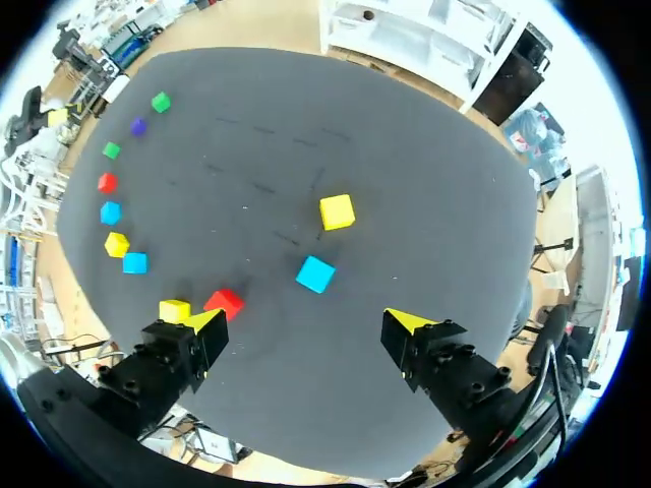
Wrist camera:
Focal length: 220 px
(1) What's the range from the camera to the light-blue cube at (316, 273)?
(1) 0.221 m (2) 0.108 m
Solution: 1
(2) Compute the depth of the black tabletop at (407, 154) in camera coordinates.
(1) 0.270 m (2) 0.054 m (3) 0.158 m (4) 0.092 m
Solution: 1
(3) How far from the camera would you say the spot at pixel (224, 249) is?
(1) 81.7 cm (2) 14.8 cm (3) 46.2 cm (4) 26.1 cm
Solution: 4
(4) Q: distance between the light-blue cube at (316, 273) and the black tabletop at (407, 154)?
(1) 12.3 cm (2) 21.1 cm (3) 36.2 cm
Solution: 2
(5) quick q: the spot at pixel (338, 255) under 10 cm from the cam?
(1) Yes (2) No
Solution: 2
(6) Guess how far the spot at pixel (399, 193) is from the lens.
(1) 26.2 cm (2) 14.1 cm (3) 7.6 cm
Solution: 1
